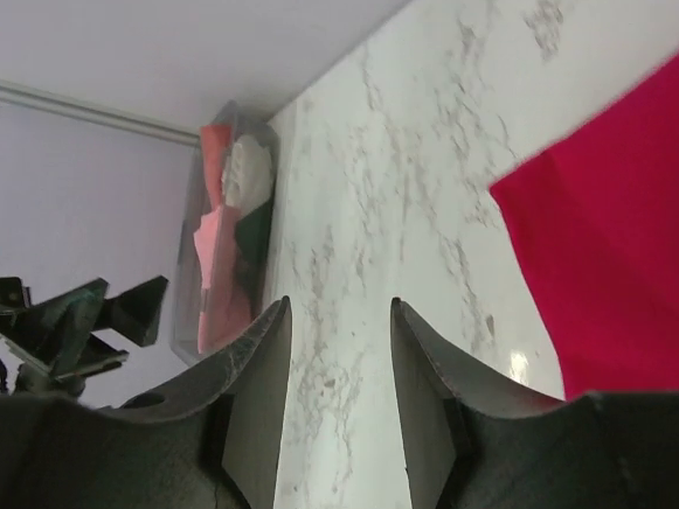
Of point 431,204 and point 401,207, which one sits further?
point 401,207

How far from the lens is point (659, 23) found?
24.1 cm

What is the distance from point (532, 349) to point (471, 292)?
0.065 metres

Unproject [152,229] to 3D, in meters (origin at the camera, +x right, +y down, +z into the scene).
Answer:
(-0.372, -0.050, 0.913)

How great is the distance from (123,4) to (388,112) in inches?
13.18

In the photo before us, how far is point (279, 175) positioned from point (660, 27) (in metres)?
0.562

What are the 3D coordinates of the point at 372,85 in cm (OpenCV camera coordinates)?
(3.7, -19.0, 51.0)

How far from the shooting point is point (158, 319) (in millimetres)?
470

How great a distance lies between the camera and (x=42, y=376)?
41.4cm

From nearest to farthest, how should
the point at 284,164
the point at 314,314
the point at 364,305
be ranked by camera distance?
the point at 364,305 → the point at 314,314 → the point at 284,164

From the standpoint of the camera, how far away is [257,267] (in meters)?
0.738

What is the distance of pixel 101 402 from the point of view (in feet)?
2.812

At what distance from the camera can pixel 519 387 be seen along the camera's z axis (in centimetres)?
7.9

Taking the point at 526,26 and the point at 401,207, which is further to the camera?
the point at 401,207

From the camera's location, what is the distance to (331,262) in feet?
1.769

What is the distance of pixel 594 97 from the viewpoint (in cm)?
27.0

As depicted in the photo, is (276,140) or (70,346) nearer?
(70,346)

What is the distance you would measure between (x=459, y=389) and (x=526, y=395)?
1.1 cm

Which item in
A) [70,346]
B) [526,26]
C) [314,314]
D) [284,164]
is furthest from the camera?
[284,164]

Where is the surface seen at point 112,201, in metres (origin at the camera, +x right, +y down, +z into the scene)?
(-0.435, -0.102, 0.878)

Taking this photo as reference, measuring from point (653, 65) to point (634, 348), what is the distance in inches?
6.45

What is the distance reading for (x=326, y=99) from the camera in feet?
2.021
